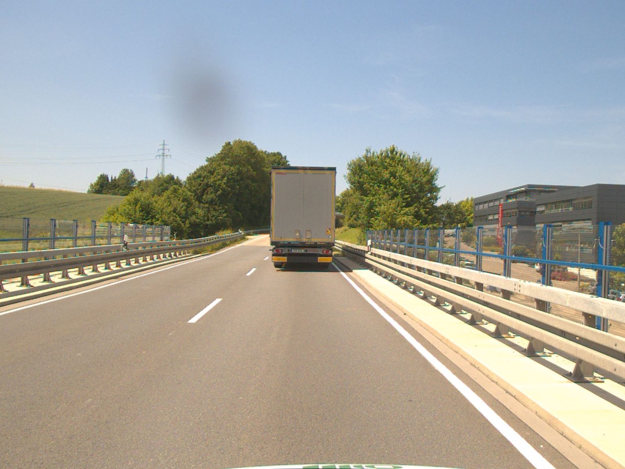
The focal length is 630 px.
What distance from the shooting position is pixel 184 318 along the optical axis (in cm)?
1102

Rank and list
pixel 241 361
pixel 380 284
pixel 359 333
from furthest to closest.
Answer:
pixel 380 284 > pixel 359 333 > pixel 241 361

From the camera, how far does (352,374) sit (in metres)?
6.87

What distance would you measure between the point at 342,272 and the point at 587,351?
61.5ft

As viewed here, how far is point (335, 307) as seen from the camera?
13001mm

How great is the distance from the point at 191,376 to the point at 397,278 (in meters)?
13.6

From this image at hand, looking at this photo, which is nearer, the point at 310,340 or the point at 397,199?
the point at 310,340

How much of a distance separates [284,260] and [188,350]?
53.5 ft

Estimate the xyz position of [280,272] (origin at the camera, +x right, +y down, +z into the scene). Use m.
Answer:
(-1.22, 1.38, 23.84)

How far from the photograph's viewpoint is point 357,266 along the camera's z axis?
26.6 m

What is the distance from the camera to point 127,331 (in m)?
9.52

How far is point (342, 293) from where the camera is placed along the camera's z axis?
1620 centimetres

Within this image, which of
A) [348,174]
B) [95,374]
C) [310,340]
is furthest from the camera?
[348,174]

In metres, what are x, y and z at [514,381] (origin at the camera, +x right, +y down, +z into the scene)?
(2.01, 1.40, 6.28)

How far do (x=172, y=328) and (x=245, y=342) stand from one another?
1.73 m

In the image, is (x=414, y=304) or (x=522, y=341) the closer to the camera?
(x=522, y=341)

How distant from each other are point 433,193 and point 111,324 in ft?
157

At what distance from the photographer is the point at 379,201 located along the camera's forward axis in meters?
53.5

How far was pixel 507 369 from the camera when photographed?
6717mm

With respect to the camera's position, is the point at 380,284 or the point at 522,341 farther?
the point at 380,284

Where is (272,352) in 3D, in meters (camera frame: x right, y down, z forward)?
(-0.51, 1.43, 8.06)

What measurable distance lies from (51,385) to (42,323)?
172 inches

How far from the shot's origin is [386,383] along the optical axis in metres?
6.45
